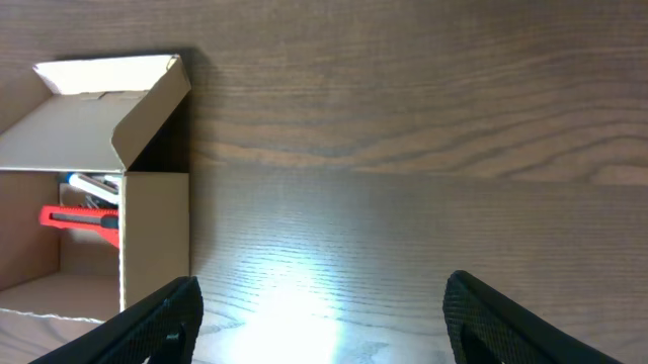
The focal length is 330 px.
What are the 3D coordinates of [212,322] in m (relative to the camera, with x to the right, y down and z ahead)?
(-0.128, 0.167, 0.386)

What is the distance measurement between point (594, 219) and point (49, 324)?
2.122 feet

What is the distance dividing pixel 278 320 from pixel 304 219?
0.119 meters

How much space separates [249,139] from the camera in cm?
36.5

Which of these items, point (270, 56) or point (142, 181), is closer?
point (142, 181)

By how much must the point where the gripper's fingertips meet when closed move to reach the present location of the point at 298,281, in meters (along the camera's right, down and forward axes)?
(-0.025, 0.077, 0.267)

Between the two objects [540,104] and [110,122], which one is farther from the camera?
[110,122]

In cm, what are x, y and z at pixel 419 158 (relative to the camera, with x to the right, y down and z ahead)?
(9.9, -2.2, 33.0)

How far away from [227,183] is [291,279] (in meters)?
0.129

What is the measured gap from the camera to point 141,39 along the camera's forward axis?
1.269 feet

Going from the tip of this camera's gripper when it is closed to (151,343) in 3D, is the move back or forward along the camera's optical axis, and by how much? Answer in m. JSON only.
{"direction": "back", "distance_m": 0.025}

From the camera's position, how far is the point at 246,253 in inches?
14.66

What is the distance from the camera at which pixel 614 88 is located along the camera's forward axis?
0.961 feet

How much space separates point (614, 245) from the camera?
0.299 meters

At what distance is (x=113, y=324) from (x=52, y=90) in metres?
0.478

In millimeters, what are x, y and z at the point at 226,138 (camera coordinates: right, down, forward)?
(-107, -48, 371)

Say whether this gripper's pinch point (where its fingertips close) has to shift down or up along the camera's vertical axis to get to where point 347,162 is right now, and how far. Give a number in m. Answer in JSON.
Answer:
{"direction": "up", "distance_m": 0.054}

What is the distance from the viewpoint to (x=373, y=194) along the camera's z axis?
34.1 cm

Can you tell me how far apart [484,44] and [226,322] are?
40.4 cm

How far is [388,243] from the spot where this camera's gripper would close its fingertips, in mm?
257

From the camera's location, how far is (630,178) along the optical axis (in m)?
0.294

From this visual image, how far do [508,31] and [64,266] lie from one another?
578mm

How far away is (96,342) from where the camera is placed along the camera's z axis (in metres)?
0.058

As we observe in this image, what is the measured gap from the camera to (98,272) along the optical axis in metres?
0.410

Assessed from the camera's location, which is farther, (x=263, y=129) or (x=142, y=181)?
(x=263, y=129)
